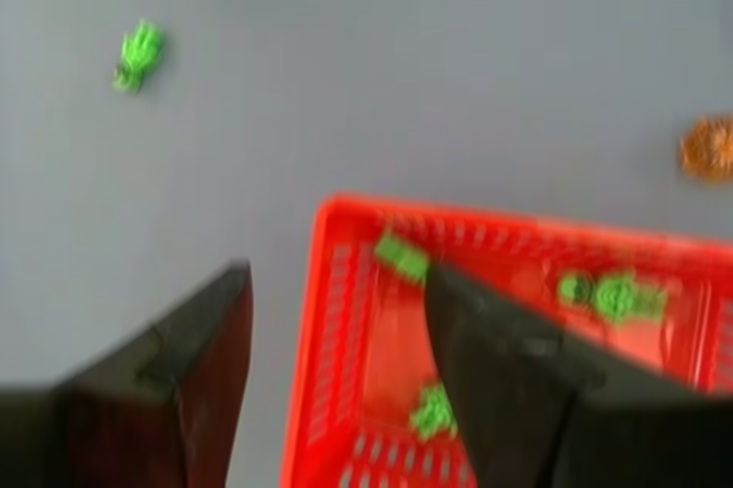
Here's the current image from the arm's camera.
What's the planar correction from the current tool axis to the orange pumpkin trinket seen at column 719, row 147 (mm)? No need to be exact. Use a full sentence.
In the plane normal to the approach direction, the tool must move to align with the orange pumpkin trinket seen at column 719, row 147 by 140mm to the right and 13mm up.
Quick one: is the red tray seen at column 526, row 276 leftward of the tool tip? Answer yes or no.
no
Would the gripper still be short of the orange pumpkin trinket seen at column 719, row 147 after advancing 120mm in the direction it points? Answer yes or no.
no
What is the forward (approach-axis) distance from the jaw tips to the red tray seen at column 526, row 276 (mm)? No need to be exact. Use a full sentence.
To be level with the red tray seen at column 526, row 276, the gripper must still advance 81mm.
